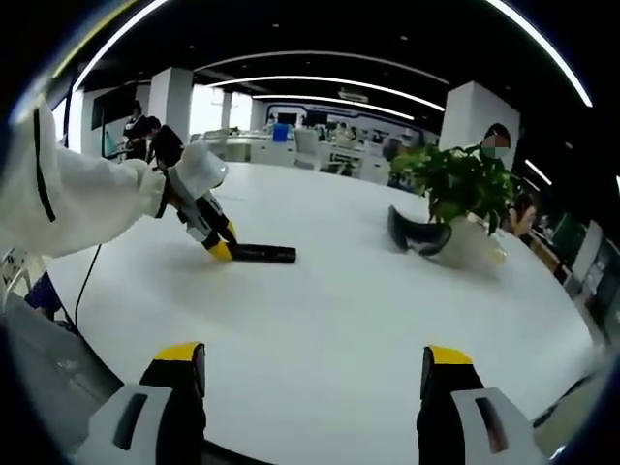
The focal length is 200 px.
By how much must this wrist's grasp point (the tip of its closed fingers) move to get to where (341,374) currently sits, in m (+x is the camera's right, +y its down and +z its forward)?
(0.023, 0.091, 0.075)

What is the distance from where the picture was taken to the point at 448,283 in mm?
369

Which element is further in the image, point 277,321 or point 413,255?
point 413,255

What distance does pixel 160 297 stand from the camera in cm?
24.6

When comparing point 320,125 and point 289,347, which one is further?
point 320,125

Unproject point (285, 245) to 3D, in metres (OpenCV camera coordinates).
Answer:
(-0.053, -0.006, 0.415)

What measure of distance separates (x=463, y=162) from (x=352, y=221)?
1.142 ft

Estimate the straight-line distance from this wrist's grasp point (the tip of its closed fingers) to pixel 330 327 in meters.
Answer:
0.142

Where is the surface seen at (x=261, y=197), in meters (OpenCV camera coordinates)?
(-0.163, -0.166, 0.635)

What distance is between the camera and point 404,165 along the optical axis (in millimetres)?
512

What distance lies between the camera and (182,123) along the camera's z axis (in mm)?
2799

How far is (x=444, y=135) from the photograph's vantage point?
2.360m

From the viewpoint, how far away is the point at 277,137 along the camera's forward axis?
284.3 cm

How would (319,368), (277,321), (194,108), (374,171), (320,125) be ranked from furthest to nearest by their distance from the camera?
(320,125) > (194,108) > (374,171) > (277,321) > (319,368)

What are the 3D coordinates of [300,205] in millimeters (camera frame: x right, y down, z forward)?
(-32, -128, 606)

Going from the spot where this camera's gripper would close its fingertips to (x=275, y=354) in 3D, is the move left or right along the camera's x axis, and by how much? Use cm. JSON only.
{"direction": "left", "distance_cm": 5.4}

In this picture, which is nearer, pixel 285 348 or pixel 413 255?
pixel 285 348

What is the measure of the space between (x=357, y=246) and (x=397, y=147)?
9.621ft

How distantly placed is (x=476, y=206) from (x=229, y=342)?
1.767 feet

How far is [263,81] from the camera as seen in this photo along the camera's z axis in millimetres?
3743

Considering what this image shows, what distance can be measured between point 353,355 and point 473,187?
1.418 feet

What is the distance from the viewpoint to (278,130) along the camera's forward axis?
2797 mm

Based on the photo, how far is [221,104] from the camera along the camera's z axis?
3817 mm

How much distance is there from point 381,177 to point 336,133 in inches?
89.09

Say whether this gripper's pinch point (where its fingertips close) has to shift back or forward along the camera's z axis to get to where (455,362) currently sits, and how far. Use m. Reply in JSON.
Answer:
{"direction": "back", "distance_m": 0.057}

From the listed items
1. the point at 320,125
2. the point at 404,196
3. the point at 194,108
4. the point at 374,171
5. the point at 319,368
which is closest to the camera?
the point at 319,368

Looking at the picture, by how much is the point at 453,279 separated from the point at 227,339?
1.521 ft
